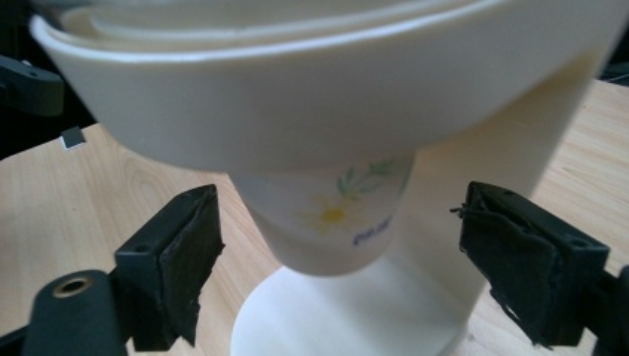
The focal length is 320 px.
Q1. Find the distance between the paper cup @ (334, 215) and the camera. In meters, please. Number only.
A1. 0.083

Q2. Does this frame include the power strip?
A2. Nope

